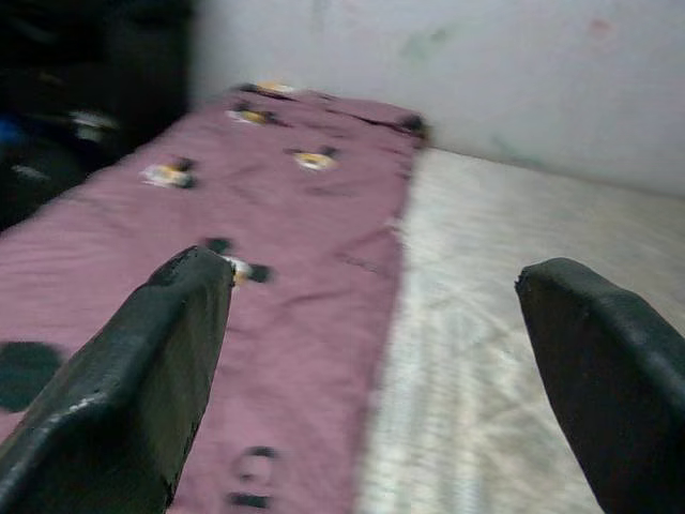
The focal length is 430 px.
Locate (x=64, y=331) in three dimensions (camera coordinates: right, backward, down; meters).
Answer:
(-0.346, -0.544, 0.097)

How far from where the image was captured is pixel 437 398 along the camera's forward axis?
1.824ft

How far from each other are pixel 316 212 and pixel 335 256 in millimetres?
148

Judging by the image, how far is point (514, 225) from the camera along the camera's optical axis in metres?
0.986

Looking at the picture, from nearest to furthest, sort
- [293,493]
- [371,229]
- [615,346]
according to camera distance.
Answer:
[615,346] < [293,493] < [371,229]

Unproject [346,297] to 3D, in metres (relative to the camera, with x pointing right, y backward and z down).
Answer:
(0.003, -0.660, 0.066)

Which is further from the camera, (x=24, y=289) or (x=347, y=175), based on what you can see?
(x=347, y=175)

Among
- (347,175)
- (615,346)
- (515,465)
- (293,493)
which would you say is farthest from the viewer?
(347,175)

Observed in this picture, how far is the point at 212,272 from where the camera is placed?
86mm

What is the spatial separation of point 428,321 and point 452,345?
2.09 inches

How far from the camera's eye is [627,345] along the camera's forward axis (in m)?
0.066

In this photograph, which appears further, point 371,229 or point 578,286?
point 371,229

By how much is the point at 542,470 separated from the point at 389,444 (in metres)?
0.174

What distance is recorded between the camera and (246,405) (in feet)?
1.589

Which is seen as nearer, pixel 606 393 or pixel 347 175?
pixel 606 393

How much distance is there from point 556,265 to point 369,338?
20.30 inches

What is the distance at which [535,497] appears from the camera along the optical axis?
1.538ft

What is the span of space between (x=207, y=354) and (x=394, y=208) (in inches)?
32.92

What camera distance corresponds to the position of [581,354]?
0.254 ft

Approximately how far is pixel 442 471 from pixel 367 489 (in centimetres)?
8.8

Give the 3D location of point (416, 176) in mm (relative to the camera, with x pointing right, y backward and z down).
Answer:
(188, -1139, -199)

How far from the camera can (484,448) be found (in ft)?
1.668

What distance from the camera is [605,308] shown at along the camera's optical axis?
7.3 centimetres
